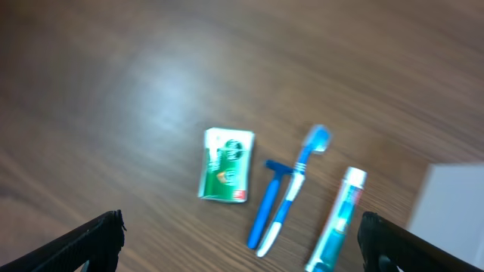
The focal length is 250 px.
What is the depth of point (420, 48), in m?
0.36
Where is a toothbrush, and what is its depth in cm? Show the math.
Pixel: (316, 142)
Opposite edges: (262, 238), (324, 128)
Size in the image = √((324 - 262)² + (238 - 128)²) = 126 px
Actual size ≈ 16.7 cm
Depth = focal length × actual size / size in the image = 250 × 16.7 / 126 = 33.1 cm
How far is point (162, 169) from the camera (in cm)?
32.7
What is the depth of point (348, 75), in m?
0.35
